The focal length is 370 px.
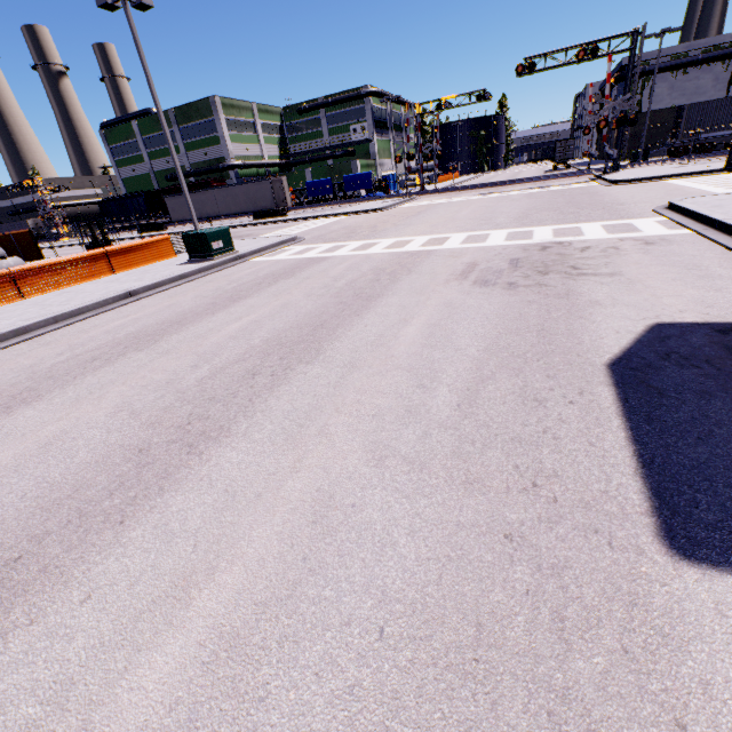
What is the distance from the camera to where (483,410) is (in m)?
3.82

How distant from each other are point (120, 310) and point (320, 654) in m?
10.9

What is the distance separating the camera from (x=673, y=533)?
2.36m

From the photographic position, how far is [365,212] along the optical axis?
2909cm

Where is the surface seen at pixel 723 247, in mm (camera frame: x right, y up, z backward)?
(7648, 2533, -7832)

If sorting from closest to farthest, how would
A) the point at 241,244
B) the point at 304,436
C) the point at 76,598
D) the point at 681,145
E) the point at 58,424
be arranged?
the point at 76,598, the point at 304,436, the point at 58,424, the point at 241,244, the point at 681,145

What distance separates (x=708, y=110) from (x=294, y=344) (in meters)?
43.0

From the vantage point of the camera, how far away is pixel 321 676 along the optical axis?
6.32 feet

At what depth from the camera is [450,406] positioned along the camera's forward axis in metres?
3.96

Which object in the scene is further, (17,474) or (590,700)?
(17,474)

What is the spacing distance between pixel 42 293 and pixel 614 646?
17.5 m

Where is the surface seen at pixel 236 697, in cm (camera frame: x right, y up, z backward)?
(-67, -172, -190)

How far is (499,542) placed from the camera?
247 cm

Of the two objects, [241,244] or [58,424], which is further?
[241,244]

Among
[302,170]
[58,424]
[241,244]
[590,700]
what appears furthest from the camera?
[302,170]

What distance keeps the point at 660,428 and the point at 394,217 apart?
2209 cm

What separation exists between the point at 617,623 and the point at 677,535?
32.0 inches

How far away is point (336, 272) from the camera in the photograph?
35.4 feet

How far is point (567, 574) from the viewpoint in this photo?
7.29 feet

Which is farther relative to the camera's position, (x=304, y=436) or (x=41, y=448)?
(x=41, y=448)

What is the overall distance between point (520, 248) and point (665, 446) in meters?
8.55

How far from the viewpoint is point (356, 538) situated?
104 inches

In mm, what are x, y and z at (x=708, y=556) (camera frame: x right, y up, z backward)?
(2066, -1148, -2207)
